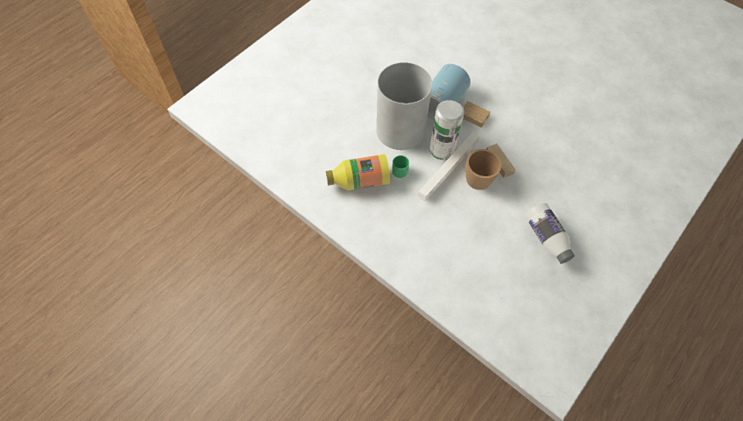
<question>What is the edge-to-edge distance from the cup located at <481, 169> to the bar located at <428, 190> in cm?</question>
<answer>2.3 centimetres</answer>
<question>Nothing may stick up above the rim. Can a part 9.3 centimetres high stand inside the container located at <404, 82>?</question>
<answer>Yes</answer>
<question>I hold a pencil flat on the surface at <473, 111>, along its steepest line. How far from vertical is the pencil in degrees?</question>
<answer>90 degrees</answer>
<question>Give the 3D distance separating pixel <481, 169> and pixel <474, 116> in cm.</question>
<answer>13.1 centimetres</answer>
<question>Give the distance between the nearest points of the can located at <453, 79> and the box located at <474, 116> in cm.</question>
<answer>1.5 centimetres</answer>
